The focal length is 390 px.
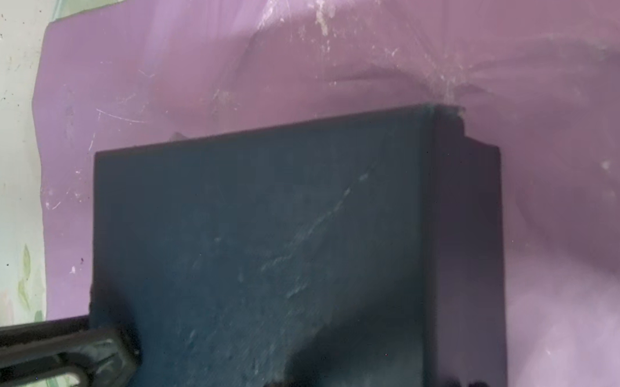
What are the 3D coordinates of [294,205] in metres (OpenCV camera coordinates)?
(-0.003, 0.003, 0.097)

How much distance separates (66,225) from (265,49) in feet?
0.829

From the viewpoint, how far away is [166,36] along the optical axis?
0.839ft

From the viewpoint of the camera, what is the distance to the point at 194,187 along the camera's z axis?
12.3 cm

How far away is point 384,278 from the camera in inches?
3.14

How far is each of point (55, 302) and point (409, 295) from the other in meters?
0.396

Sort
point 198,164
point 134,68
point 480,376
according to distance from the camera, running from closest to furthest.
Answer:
point 480,376 → point 198,164 → point 134,68

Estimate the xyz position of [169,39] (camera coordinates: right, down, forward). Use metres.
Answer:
(-0.083, -0.088, 0.254)

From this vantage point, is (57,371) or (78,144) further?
(78,144)

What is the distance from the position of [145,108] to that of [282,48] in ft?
0.401

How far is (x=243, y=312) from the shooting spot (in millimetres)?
107

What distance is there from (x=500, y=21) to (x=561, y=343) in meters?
0.109

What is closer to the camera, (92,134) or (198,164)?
(198,164)

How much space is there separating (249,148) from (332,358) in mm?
54

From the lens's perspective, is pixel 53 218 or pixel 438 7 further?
pixel 53 218

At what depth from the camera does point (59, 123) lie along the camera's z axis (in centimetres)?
35.5

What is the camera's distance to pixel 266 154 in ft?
0.341

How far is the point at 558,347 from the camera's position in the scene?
12.5 centimetres

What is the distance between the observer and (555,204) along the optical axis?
0.122m

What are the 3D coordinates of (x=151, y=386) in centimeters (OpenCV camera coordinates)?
(-4.8, 5.7, 13.5)

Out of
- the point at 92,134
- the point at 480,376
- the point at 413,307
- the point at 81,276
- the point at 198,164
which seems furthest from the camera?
the point at 81,276

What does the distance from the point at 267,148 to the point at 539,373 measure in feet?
0.394

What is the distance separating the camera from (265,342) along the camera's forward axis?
0.335 ft
